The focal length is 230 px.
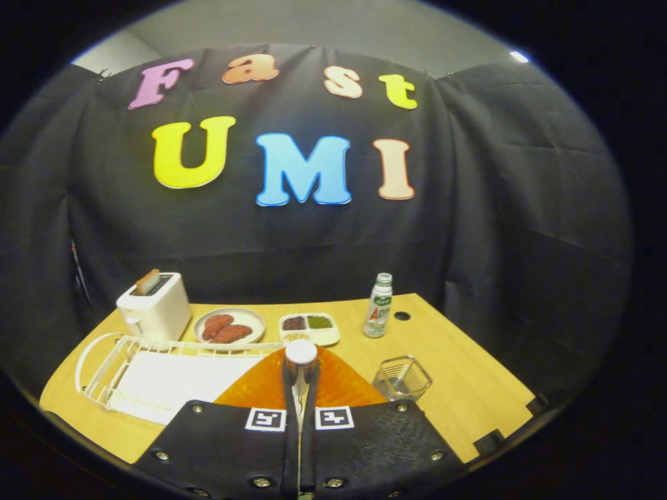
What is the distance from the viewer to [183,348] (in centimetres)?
41.5

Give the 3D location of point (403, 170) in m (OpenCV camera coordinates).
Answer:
(0.317, -0.401, 0.921)

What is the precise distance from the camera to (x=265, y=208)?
774 mm

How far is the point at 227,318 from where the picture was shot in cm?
57.5

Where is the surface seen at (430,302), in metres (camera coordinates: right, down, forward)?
(0.518, 0.307, 1.096)

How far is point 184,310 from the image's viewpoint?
0.525m

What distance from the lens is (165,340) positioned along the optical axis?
38.1 centimetres

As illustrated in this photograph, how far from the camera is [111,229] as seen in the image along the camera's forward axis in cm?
54.1

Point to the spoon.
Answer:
(301,368)

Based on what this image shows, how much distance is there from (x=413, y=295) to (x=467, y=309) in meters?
0.310

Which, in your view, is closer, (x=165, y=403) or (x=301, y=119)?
(x=165, y=403)

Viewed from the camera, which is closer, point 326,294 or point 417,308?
point 417,308

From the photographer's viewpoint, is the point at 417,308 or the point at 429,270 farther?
the point at 429,270

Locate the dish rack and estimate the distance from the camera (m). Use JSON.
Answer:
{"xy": [131, 368], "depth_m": 0.287}

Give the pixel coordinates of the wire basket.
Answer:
(402, 378)

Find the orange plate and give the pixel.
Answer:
(270, 389)

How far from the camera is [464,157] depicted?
0.883 metres

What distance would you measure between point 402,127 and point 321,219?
64.6cm

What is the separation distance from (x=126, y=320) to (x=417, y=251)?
1.112 metres

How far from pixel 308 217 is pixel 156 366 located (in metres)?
0.737

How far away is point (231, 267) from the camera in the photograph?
76.5 cm
